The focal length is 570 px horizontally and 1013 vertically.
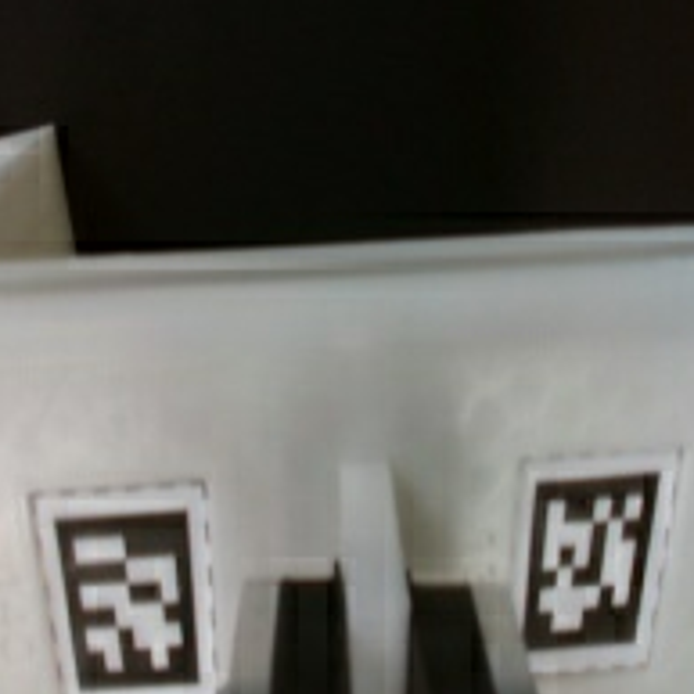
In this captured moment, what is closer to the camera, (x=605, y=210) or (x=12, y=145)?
(x=12, y=145)

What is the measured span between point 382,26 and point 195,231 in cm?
5.5

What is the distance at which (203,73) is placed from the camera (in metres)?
0.135

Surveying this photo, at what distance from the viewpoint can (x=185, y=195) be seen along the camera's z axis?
0.140 meters

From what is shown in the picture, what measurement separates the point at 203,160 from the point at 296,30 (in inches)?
1.15

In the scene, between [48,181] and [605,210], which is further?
[605,210]

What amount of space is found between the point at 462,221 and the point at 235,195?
59 millimetres

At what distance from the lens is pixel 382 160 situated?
0.143 meters

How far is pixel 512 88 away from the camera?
0.466ft

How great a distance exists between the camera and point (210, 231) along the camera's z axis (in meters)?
0.143

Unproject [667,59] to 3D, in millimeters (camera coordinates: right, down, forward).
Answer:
(80, -41, 144)

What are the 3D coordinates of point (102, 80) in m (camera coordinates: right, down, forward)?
(-0.058, -0.036, 0.133)

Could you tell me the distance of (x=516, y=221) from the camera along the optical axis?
0.492ft

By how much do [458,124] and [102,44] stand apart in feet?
0.284

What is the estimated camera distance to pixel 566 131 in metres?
0.146

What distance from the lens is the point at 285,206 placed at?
0.143 m

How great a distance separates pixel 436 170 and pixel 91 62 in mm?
85

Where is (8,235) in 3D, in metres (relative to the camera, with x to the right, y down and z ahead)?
(-0.071, -0.013, 0.117)

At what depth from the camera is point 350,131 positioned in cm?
14.1
